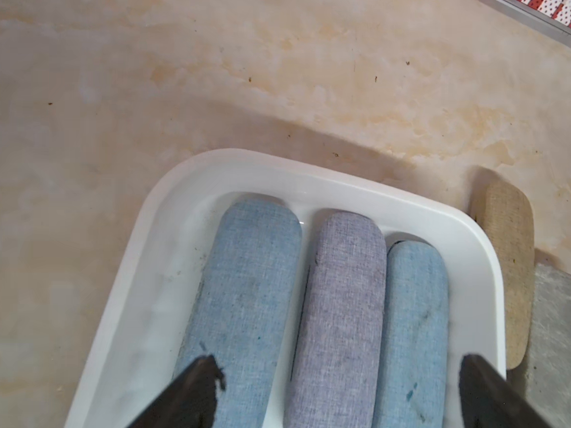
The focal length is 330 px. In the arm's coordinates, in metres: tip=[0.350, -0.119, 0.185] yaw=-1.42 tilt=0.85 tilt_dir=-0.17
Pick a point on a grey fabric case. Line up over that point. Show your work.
Grey fabric case: at (333, 387)
Going straight down, the gripper lands at: (265, 335)
Error right in the picture ~ 0.047 m
Error up in the picture ~ -0.030 m
Picture right, in the arm's axes = (cos(yaw), sin(yaw)) = (cos(-1.42), sin(-1.42)) = (0.150, -0.989)
Picture up, in the arm's axes = (-sin(yaw), cos(yaw)) = (0.989, 0.150)
Move = error right * picture right + error up * picture up = 0.047 * (0.150, -0.989) + (-0.030) * (0.989, 0.150) = (-0.023, -0.051) m
New position = tip + move = (0.350, -0.119) + (-0.023, -0.051) = (0.327, -0.170) m
Distance to move = sqrt((-0.023)**2 + (-0.051)**2) = 0.056 m
Lined up already (within 0.02 m)? 0.056 >= 0.02, so no
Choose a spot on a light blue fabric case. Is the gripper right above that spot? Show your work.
Light blue fabric case: at (248, 281)
Going straight down, the gripper lands at: (265, 335)
Error right in the picture ~ -0.013 m
Error up in the picture ~ 0.032 m
Picture right, in the arm's axes = (cos(yaw), sin(yaw)) = (cos(-1.42), sin(-1.42)) = (0.150, -0.989)
Picture up, in the arm's axes = (-sin(yaw), cos(yaw)) = (0.989, 0.150)
Move = error right * picture right + error up * picture up = -0.013 * (0.150, -0.989) + 0.032 * (0.989, 0.150) = (0.030, 0.018) m
New position = tip + move = (0.350, -0.119) + (0.030, 0.018) = (0.380, -0.101) m
Distance to move = sqrt(0.030**2 + 0.018**2) = 0.035 m
Lined up (within 0.02 m)? 0.035 >= 0.02, so no
